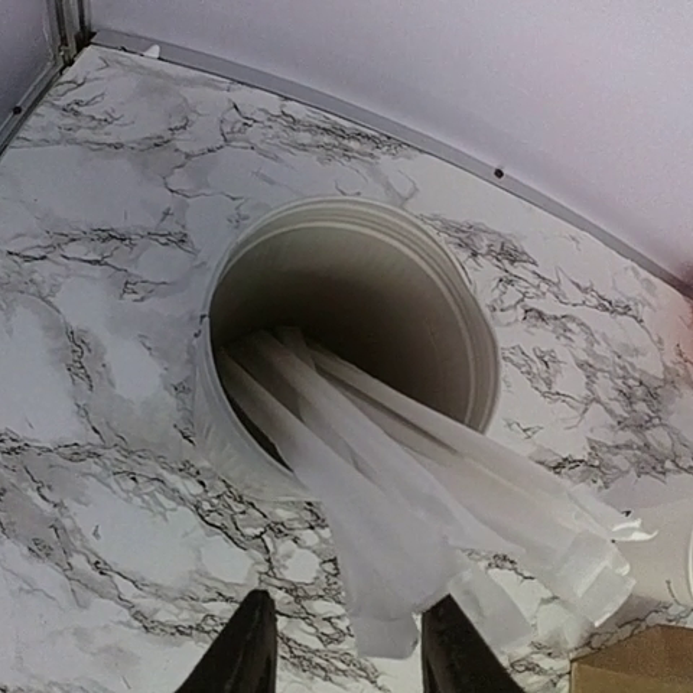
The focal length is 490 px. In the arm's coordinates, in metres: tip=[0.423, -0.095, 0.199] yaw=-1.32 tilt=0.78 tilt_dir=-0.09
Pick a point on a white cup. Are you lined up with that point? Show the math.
White cup: at (350, 347)
Where the gripper would land if lowered vertically: (247, 539)
Error right in the picture ≈ 0.045 m
Error up in the picture ≈ 0.104 m
Picture right, in the arm's axes = (cos(yaw), sin(yaw)) = (cos(-1.32), sin(-1.32)) = (0.248, -0.969)
Picture up, in the arm's axes = (-sin(yaw), cos(yaw)) = (0.969, 0.248)
Move = error right × picture right + error up × picture up = 0.045 × (0.248, -0.969) + 0.104 × (0.969, 0.248) = (0.112, -0.018) m
Target = tip + move = (0.423, -0.095) + (0.112, -0.018) = (0.535, -0.113) m
Distance to move = √(0.112² + (-0.018)²) = 0.113 m
Lined up (within 0.02 m)? 0.113 ≥ 0.02, so no
